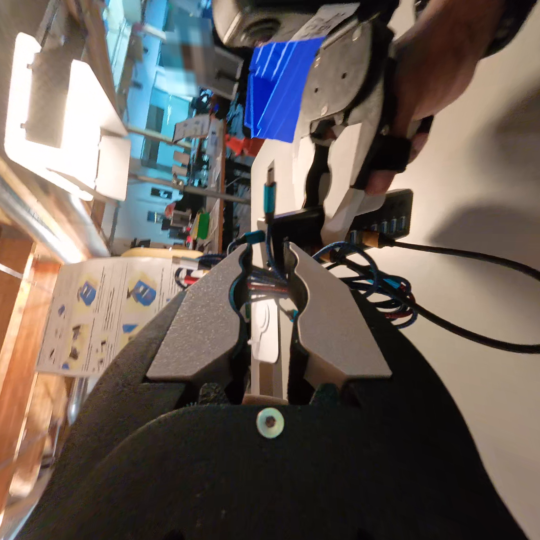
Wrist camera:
between point (61, 139) and point (406, 5) which is further from camera
Answer in a sentence.
=> Point (61, 139) is the more distant one.
Who's farther from the camera here, point (411, 320) or point (362, 82)? Tell me briefly.
=> Point (411, 320), by depth.
Work out how far point (361, 80) is from the camera's viewpoint. Tell me briefly.
=> Roughly 14.2 cm.
how far point (411, 320) from point (361, 80)
Answer in a sentence.
=> They're about 17.1 cm apart.
Point (24, 494) and point (342, 312): distance? Tell me briefly.
=> Roughly 764.5 cm in a straight line.
Is point (342, 312) nearer to the point the photo was taken from than point (24, 494)?
=> Yes.
Give the 3D distance separating point (61, 139) and point (362, 82). Tell me briefly.
=> Estimated: 48.9 cm.
